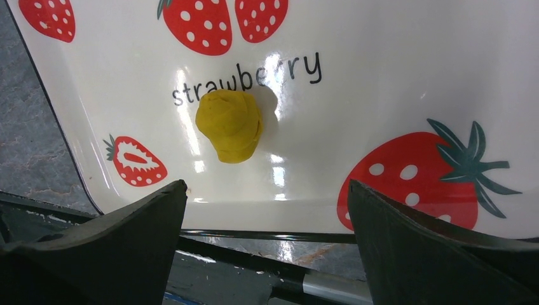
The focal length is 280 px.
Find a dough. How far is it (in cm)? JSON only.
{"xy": [231, 124], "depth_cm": 14.9}
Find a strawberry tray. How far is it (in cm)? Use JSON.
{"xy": [395, 95], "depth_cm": 14.2}
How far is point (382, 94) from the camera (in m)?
0.14
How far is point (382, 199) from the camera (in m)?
0.11
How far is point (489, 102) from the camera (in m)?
0.13
